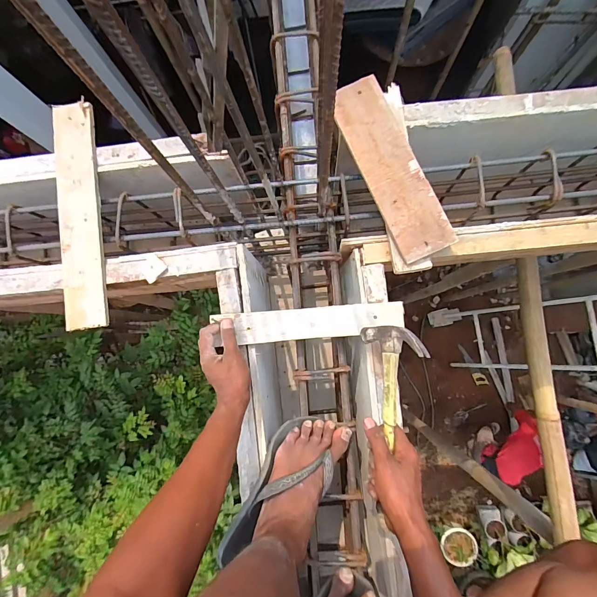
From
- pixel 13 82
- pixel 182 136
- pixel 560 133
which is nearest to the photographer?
pixel 182 136

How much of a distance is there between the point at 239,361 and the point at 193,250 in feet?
0.79

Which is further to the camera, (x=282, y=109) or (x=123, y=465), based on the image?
(x=123, y=465)

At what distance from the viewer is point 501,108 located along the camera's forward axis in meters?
0.59

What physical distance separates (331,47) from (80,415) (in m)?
1.95

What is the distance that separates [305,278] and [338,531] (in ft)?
2.06

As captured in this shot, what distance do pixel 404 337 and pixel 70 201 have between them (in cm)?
66.3

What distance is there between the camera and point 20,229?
850mm

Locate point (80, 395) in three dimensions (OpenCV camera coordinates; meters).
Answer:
(-1.141, 0.506, 1.739)

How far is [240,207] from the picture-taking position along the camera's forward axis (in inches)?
31.08

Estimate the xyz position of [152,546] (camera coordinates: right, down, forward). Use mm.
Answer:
(-139, 237, 318)

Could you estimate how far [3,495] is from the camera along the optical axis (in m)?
1.60

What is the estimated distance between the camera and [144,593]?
0.936 feet

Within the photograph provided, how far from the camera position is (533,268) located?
1033mm

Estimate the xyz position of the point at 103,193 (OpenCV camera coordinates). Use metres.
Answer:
(-0.401, -0.216, 0.683)

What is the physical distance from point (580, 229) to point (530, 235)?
9.3cm

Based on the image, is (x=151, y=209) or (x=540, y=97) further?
(x=151, y=209)

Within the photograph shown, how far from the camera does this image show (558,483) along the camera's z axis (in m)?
0.98

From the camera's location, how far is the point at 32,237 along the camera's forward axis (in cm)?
88.9

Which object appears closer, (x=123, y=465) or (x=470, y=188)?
(x=470, y=188)

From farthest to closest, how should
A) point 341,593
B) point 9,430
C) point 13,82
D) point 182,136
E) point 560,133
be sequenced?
1. point 13,82
2. point 9,430
3. point 560,133
4. point 341,593
5. point 182,136

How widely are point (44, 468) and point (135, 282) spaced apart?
1675mm

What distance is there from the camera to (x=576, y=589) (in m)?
0.37
